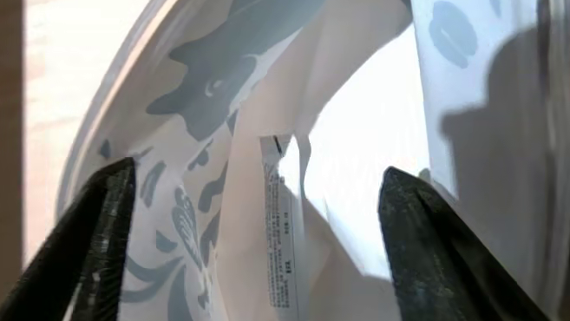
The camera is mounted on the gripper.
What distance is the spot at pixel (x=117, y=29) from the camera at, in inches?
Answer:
10.1in.
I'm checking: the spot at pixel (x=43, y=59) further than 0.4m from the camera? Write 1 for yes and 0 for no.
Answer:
0
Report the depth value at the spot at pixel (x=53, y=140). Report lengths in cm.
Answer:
27.0cm.
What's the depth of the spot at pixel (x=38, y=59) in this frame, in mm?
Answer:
275mm.
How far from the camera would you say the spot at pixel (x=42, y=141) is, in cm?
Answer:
27.3cm.
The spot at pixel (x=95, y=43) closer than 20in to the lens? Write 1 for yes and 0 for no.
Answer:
1
